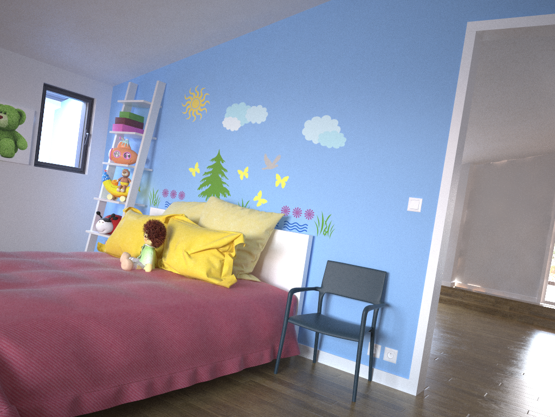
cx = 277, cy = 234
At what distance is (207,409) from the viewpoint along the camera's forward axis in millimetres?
2183

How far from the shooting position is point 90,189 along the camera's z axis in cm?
442

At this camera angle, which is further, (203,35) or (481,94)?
(481,94)

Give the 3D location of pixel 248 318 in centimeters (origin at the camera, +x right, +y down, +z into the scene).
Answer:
(-16, 46, 265)

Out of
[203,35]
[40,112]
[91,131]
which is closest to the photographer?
[203,35]

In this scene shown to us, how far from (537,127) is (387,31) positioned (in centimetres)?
452

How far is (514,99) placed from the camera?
17.4 feet

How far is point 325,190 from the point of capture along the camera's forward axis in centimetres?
316

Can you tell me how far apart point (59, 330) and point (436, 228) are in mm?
1996

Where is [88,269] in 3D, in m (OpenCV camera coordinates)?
(-1.05, 0.19, 2.66)

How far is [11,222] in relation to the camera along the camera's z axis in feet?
12.7

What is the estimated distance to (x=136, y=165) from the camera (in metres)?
3.92

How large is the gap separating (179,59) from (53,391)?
3.02m

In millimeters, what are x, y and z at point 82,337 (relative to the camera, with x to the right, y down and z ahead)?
(-741, 388, 1821)

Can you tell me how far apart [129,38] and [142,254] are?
1.74 m

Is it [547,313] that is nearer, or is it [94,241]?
[94,241]

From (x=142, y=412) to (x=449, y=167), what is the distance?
79.8 inches

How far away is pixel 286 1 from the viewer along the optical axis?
10.4ft

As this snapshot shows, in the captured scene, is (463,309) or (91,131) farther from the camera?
(463,309)

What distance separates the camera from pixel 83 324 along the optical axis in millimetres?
1854

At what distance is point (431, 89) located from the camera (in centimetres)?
279

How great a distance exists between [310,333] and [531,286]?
6547mm

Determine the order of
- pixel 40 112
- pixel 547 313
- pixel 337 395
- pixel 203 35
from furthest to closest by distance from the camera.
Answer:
1. pixel 547 313
2. pixel 40 112
3. pixel 203 35
4. pixel 337 395
